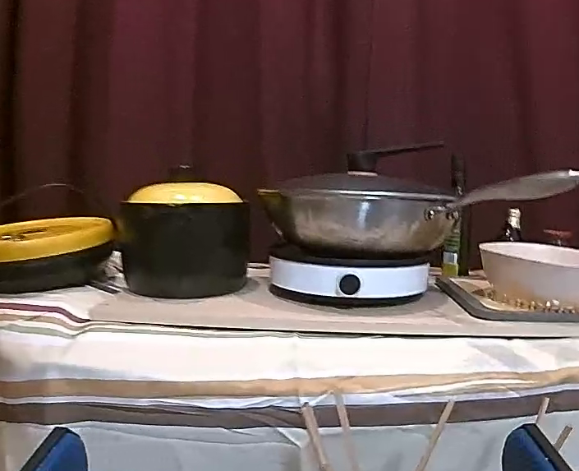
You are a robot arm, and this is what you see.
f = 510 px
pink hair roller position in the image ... Not in this picture
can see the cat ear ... False
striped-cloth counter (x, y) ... x=296, y=368
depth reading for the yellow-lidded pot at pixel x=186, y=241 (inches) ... 29
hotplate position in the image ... x=385, y=281
